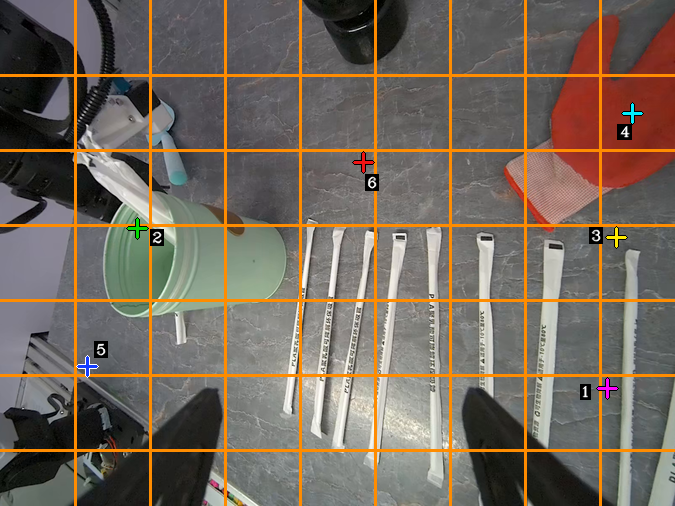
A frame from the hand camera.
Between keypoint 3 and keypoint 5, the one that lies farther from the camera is keypoint 5.
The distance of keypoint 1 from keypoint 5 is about 30.0in.
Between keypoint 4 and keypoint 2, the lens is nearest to keypoint 4.
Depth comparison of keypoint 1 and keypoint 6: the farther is keypoint 6.
